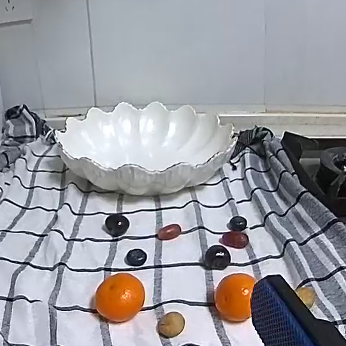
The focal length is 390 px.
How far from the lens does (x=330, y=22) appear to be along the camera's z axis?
70.4cm

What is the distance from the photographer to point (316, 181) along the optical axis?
57.7cm

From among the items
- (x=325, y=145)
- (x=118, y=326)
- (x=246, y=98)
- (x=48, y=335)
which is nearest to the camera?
(x=48, y=335)

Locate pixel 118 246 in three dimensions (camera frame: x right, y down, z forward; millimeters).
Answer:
(-63, 87, 452)

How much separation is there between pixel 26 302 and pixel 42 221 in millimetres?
161

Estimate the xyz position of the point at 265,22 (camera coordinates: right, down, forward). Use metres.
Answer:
(0.186, -0.281, 0.699)

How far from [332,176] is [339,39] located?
35.0 centimetres

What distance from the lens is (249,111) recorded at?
2.544 feet

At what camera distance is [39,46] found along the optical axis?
68.6 centimetres

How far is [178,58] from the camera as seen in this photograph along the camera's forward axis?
720 mm

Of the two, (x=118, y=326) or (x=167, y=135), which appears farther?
(x=167, y=135)

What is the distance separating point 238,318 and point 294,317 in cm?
26.4

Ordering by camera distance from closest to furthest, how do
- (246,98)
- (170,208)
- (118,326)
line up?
(118,326), (170,208), (246,98)

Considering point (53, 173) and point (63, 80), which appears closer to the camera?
point (53, 173)

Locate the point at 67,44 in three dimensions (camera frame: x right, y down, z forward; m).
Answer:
(-0.192, -0.243, 0.690)

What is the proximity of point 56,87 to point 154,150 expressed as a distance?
0.768 feet

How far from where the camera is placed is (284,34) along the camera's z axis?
2.331ft

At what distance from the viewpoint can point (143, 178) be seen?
0.50m

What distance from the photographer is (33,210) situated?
0.52 metres

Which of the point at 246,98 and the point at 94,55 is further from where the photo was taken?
the point at 246,98

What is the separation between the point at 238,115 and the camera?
0.77 meters

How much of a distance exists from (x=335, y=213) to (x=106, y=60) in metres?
0.49

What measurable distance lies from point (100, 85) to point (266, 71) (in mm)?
326
